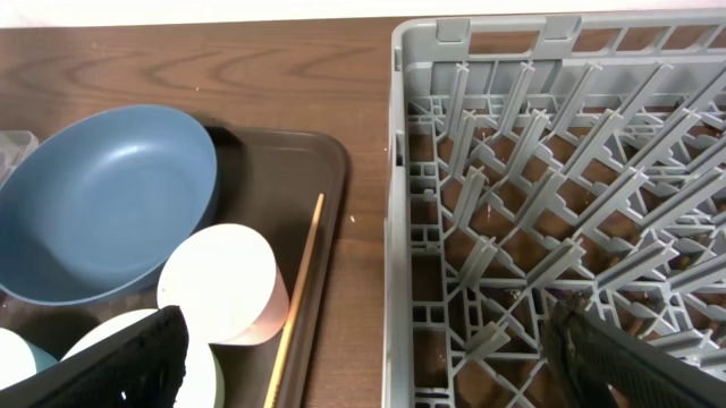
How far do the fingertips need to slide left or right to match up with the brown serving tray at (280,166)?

8.3 cm to the left

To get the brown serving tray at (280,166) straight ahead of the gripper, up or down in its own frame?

down

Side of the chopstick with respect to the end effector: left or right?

left

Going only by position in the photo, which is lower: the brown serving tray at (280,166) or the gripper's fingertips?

the gripper's fingertips

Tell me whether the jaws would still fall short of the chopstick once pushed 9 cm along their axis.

yes

